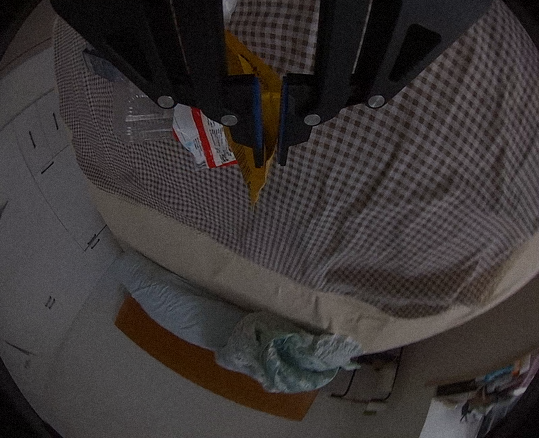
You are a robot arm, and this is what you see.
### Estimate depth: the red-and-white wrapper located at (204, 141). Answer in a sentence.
It's 9.0 inches away.

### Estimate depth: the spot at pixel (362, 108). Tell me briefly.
7.4 inches, roughly.

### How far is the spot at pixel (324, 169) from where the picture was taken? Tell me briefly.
10.3 inches or so.

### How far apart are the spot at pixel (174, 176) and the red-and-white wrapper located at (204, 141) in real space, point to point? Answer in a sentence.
I get 9.6 inches.

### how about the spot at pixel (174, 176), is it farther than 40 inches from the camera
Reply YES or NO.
NO

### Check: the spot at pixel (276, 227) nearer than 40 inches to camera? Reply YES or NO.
YES

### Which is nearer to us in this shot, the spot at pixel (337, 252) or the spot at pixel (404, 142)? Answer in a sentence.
The nearer one is the spot at pixel (404, 142).

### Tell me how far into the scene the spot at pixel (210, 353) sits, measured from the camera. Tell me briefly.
Somewhere near 47.6 inches.

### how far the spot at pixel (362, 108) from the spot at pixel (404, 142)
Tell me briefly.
Around 2.4 inches.

